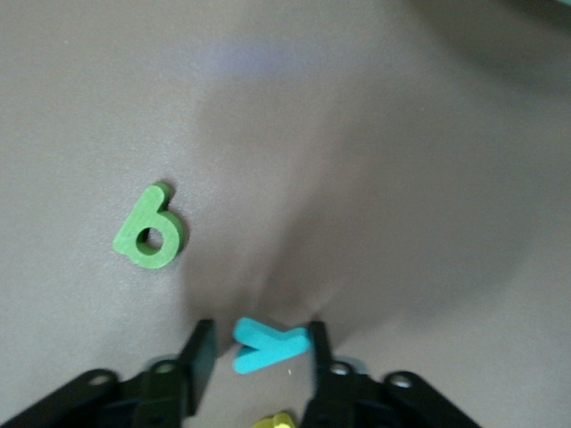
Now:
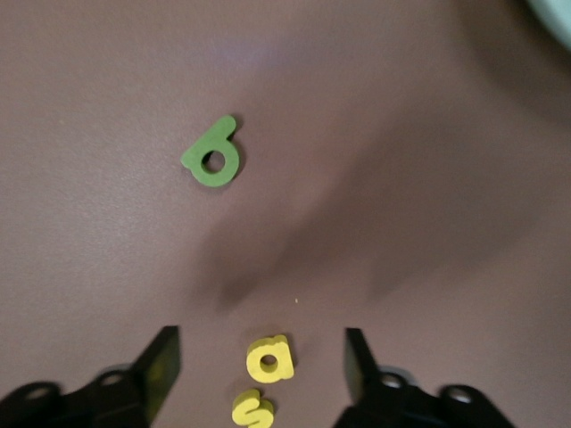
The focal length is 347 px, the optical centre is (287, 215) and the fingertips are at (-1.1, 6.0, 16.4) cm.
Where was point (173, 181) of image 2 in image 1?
[112, 270]
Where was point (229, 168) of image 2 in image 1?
[170, 244]
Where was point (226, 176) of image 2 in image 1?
[168, 254]
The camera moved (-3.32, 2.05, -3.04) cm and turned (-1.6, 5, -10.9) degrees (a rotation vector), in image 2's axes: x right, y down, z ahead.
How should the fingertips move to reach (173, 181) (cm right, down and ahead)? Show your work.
In image 1: (112, 270)
Lens distortion: small
Without the rotation = (112, 270) rotated by (1.6, -5, 10.9) degrees = (66, 224)
Disparity in x = 66 - 173 = -107 px
Pixels from centre = 66 - 287 = -221 px
Depth = (focal length * move right - pixels from centre * move ahead) / disparity = (347 * (-3.32) - (-221) * (-3.04)) / (-107) = (-1152.04 - 671.84) / (-107) = -1823.88 / (-107) = 17.0 cm
Right of the camera = (x - centre x) * depth / focal length = (173 - 287) * 17.0 / 347 = -5.6 cm
Down from the camera = (y - centre y) * depth / focal length = (181 - 215) * 17.0 / 347 = -1.7 cm
Offset = (right, down, depth) - fingertips = (-5.6, -1.7, 17.0) - (-1.1, 6.0, 16.4) = (-4.5, -7.7, 0.6) cm
Would closing now pinch that exact spot? no
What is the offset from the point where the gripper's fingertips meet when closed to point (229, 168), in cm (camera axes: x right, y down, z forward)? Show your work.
In image 1: (170, 244)
Lens distortion: small
Without the rotation = (170, 244) rotated by (1.6, -5, 10.9) degrees = (133, 209)
Disparity in x = 133 - 229 = -96 px
Pixels from centre = 133 - 287 = -154 px
Depth = (focal length * move right - pixels from centre * move ahead) / disparity = (347 * (-3.32) - (-154) * (-3.04)) / (-96) = (-1152.04 - 468.16) / (-96) = -1620.2 / (-96) = 16.9 cm
Right of the camera = (x - centre x) * depth / focal length = (229 - 287) * 16.9 / 347 = -2.8 cm
Down from the camera = (y - centre y) * depth / focal length = (168 - 215) * 16.9 / 347 = -2.3 cm
Offset = (right, down, depth) - fingertips = (-2.8, -2.3, 16.9) - (-1.1, 6.0, 16.4) = (-1.7, -8.3, 0.5) cm
Would closing now pinch that exact spot? no
